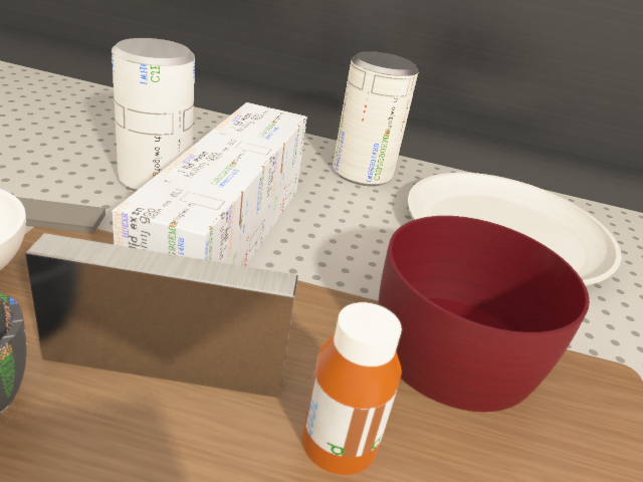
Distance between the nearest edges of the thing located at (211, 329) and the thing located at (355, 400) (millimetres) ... 23
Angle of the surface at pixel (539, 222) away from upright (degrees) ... 90
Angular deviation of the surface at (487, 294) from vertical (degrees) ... 10
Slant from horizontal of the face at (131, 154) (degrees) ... 90
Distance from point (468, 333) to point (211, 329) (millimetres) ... 139
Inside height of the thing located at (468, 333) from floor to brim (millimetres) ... 68
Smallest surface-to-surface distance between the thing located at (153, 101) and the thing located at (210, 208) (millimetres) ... 34
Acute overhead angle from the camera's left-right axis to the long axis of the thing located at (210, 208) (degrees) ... 76
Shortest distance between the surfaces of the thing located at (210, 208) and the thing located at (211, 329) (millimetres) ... 23
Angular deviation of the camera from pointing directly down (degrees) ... 58
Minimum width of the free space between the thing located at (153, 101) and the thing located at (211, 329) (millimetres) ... 187
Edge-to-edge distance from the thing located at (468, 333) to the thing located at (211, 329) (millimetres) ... 63
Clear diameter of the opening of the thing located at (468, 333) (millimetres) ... 120
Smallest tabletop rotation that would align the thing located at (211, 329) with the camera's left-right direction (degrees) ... 4
